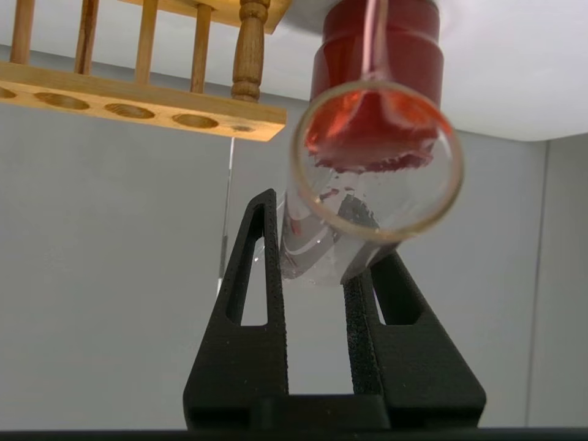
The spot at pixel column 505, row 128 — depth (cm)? Around 47.0 cm.
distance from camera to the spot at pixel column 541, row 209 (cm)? Around 54.3 cm.
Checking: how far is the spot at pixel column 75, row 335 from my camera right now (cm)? Around 36.7 cm.
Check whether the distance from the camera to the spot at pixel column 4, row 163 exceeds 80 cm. Nope.
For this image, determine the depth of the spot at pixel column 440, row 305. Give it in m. Around 0.497 m.
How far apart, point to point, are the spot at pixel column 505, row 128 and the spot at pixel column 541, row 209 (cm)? Around 14.5 cm.
